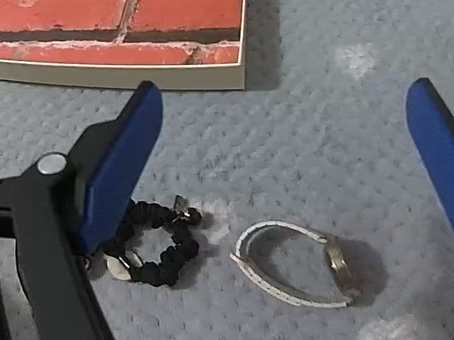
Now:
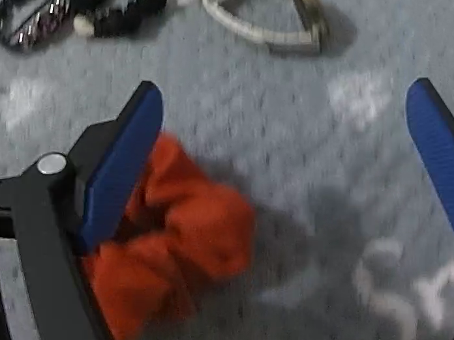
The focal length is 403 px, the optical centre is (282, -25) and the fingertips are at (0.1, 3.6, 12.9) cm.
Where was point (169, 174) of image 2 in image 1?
out of view
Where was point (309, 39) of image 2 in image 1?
[342, 302]
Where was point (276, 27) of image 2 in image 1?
[310, 288]
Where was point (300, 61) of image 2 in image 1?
[334, 311]
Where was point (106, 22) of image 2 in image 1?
[142, 271]
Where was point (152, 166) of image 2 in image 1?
out of view
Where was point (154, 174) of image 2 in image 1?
out of view
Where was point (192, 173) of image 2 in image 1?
out of view
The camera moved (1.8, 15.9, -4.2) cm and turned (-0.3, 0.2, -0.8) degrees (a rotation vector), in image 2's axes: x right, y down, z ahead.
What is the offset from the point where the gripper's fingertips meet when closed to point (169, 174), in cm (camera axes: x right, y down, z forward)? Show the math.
In image 1: out of view, so can't triangulate
Estimated depth ≈ 13.7 cm
Right of the camera ≈ -4.3 cm
Down from the camera ≈ 7.7 cm
Offset = (right, down, depth) - fingertips = (-4.3, 7.7, 13.7) - (0.1, 3.6, 12.9) = (-4.4, 4.1, 0.8) cm
Would closing now pinch that exact spot? no
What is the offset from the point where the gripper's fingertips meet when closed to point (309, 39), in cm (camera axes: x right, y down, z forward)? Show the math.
In image 1: (342, 302)
Lens distortion: too large to triangulate
Estimated depth ≈ 21.9 cm
Right of the camera = (x - centre x) · depth / focal length = (309 - 282) · 21.9 / 403 = 1.5 cm
Down from the camera = (y - centre y) · depth / focal length = (39 - (-25)) · 21.9 / 403 = 3.5 cm
Offset = (right, down, depth) - fingertips = (1.5, 3.5, 21.9) - (0.1, 3.6, 12.9) = (1.4, -0.1, 9.0) cm
Would closing now pinch that exact spot? no
